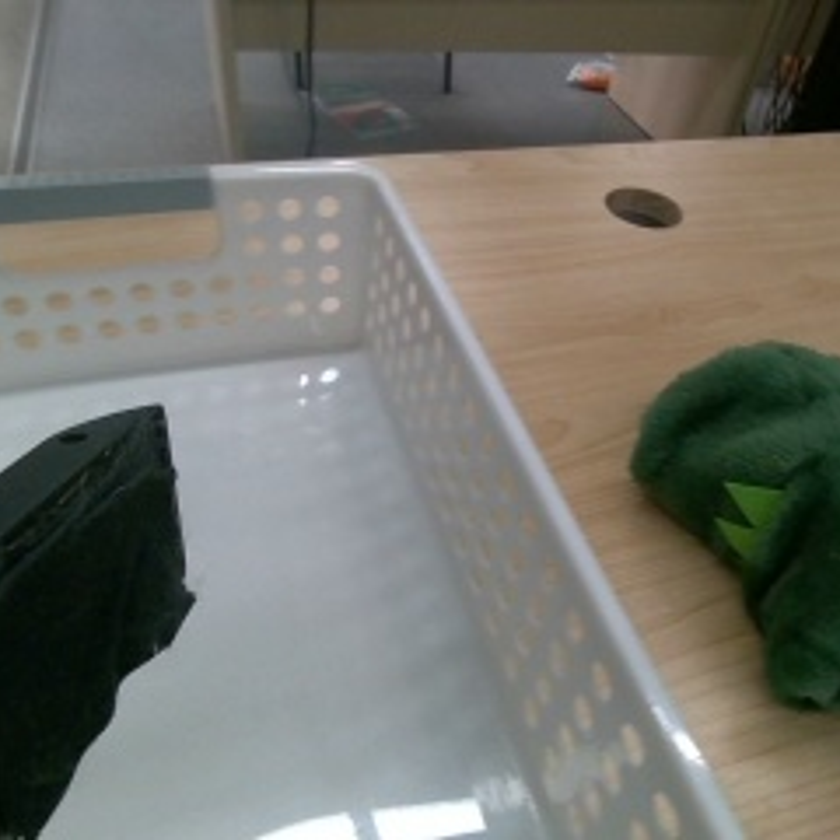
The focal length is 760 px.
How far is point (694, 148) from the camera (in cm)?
55.1
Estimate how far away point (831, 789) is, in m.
0.231
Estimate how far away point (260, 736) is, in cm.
22.0
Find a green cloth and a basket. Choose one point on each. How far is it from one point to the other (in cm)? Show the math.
Green cloth: at (799, 446), depth ≈ 24.6 cm
Basket: at (400, 691), depth ≈ 23.6 cm
Difference across the image ≈ 14.9 cm
Depth difference = 24.6 − 23.6 = 1.0 cm
Straight-line distance = √(difference across the image² + depth difference²) = √(14.9² + 1.0²) = 14.9 cm
